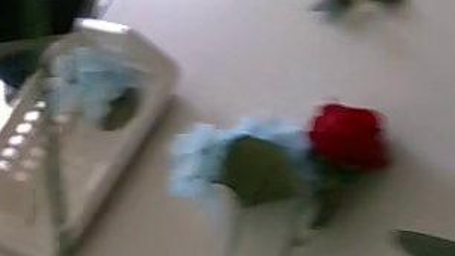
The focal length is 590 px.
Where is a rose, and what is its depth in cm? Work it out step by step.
Position in the image: (345, 139)
Endpoints: (310, 136), (382, 136)
Span in pixels = 382 − 310 = 72 px
Real span ≈ 6.8 cm
Distance from the camera = focal length × real span ÷ span in pixels = 590 × 6.8 ÷ 72 = 55.7 cm
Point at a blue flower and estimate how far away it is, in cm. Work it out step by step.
Position in the image: (92, 82)
Endpoints: (84, 116), (102, 50)
Span in pixels = √((102 − 84)² + (116 − 50)²) = 68 px
Real span ≈ 11.0 cm
Distance from the camera = focal length × real span ÷ span in pixels = 590 × 11.0 ÷ 68 = 95.4 cm
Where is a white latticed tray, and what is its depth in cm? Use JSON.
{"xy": [8, 192], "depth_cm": 100.8}
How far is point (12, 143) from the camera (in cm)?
102.4
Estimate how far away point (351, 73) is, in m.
0.657
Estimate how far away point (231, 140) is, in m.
0.566
